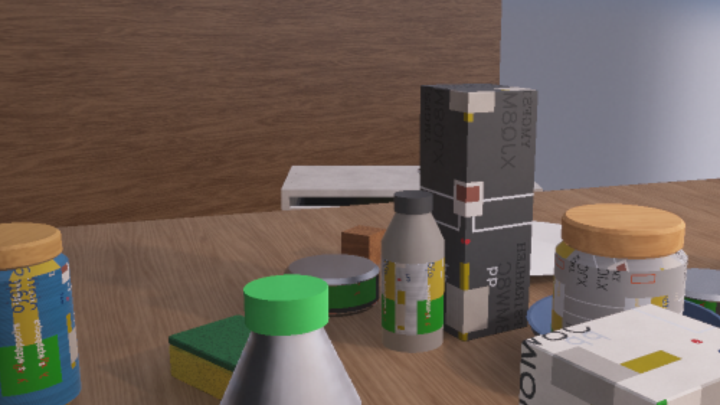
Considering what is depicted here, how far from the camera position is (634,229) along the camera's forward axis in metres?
0.400

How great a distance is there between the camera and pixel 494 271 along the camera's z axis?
2.165 feet

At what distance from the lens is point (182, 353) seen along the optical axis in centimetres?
59.3

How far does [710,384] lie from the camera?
0.882ft

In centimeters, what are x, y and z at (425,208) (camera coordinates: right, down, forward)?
(5.0, 0.5, 62.9)

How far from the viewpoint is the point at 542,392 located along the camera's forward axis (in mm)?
304

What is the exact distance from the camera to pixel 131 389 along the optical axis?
0.592m

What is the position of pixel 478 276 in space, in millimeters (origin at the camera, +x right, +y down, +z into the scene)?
(95, 59, 653)

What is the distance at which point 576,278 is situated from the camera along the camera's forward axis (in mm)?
415

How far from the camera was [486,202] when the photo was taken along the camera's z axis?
64.3cm
